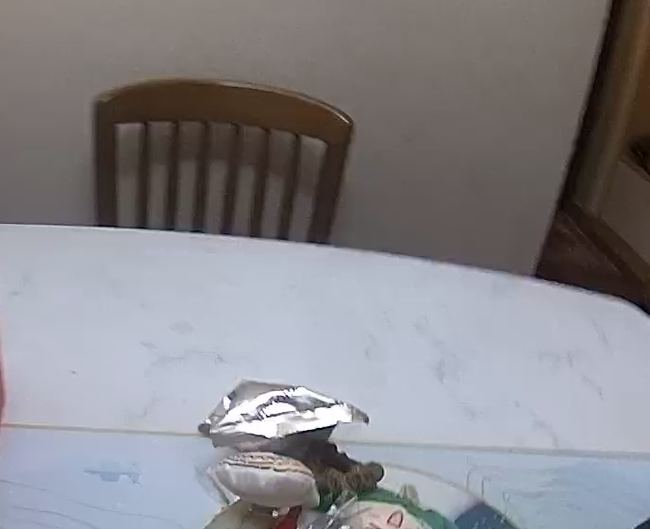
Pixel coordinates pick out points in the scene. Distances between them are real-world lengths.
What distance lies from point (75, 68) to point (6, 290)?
0.775 meters

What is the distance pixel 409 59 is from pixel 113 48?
554 mm

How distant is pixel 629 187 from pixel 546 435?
2.795 meters

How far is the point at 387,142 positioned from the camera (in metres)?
1.415

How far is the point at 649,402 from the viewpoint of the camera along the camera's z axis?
2.062ft

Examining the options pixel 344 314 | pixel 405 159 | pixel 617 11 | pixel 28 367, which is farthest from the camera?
pixel 617 11

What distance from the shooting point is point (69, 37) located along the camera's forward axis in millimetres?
1196

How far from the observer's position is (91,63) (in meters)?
1.229

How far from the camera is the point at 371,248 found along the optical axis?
1521mm

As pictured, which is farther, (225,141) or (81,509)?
(225,141)

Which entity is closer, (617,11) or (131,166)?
(131,166)

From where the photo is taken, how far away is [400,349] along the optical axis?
610 millimetres

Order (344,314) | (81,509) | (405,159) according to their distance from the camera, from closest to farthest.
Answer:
1. (81,509)
2. (344,314)
3. (405,159)

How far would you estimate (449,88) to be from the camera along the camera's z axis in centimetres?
138.4

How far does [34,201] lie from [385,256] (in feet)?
2.819

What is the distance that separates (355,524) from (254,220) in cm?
98.6

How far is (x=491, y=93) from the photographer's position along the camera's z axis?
140.1cm

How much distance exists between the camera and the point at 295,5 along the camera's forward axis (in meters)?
1.257

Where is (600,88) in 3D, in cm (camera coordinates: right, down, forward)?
(133.0, -89.3, 314.7)

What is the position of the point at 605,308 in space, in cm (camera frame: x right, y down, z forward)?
(33.1, 3.6, 78.6)

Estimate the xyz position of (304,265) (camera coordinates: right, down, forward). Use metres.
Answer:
(-0.021, 0.001, 0.711)

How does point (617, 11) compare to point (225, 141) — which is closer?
point (225, 141)

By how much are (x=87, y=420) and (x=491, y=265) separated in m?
1.272
